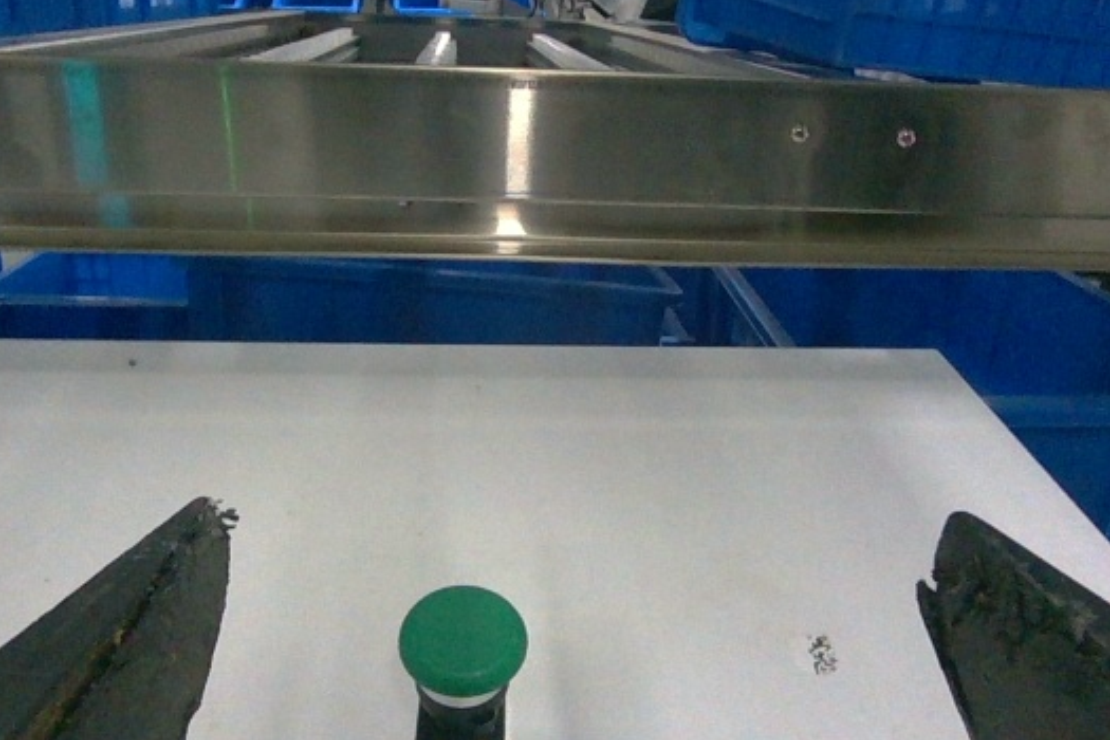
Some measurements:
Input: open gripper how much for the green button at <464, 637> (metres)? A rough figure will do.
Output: 0.03
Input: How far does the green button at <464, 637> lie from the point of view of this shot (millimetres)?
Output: 231
